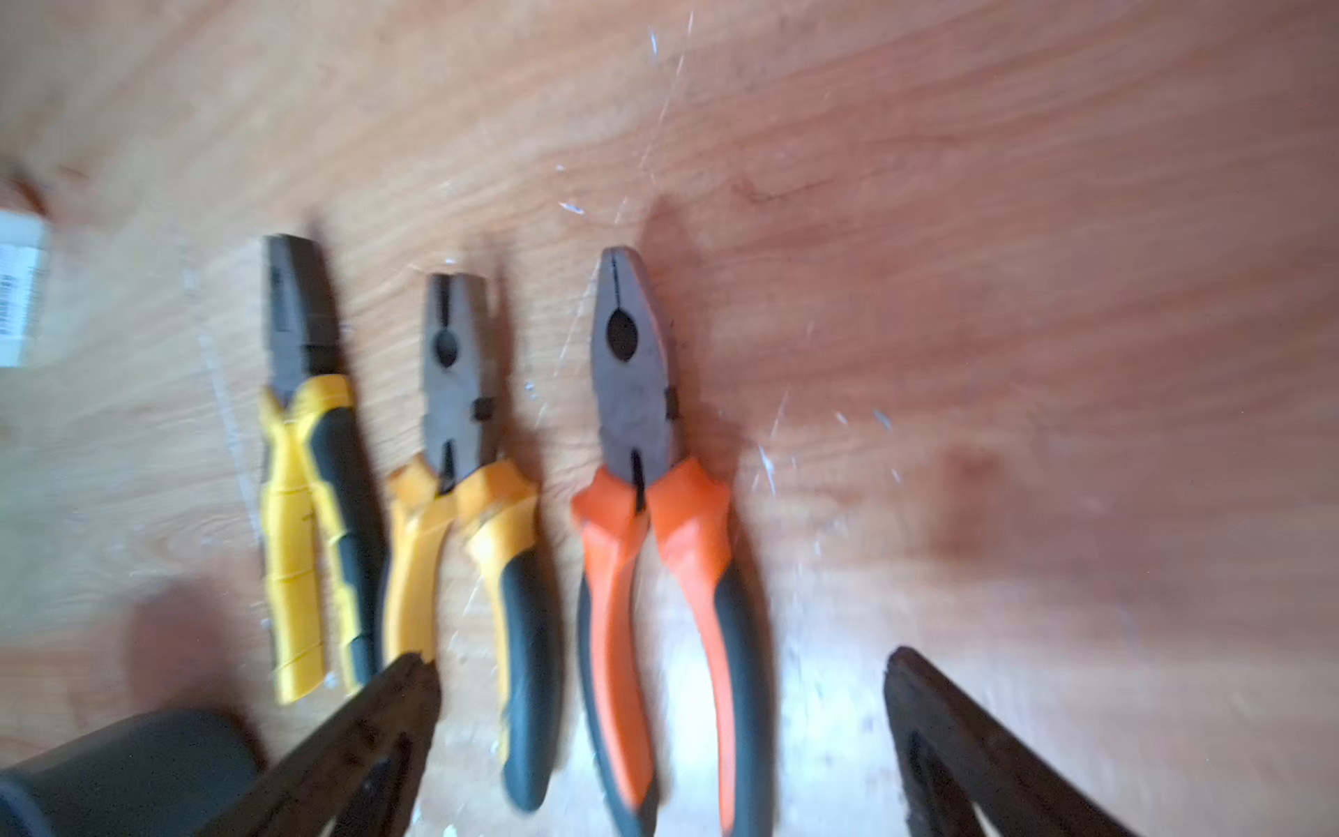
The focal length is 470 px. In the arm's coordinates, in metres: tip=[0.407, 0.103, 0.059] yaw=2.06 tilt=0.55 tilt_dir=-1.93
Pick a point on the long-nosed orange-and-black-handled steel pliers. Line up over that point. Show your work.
Long-nosed orange-and-black-handled steel pliers: pixel (653, 489)
Spot straight below the gripper: (697, 616)
Offset right in the image ~ -0.011 m
Offset up in the image ~ 0.030 m
Image right, in the arm's axes = (cos(yaw), sin(yaw)) = (cos(2.06), sin(2.06)) = (-0.470, 0.883)
Image up, in the arm's axes = (-sin(yaw), cos(yaw)) = (-0.883, -0.470)
Move = offset right * image right + offset up * image up = -0.011 * (-0.470, 0.883) + 0.030 * (-0.883, -0.470) = (-0.021, -0.024) m
New position = tip + move = (0.407, 0.103) + (-0.021, -0.024) = (0.386, 0.079) m
Length of the move = sqrt((-0.021)**2 + (-0.024)**2) = 0.032 m
Lined up already (within 0.02 m)? 0.032 >= 0.02, so no
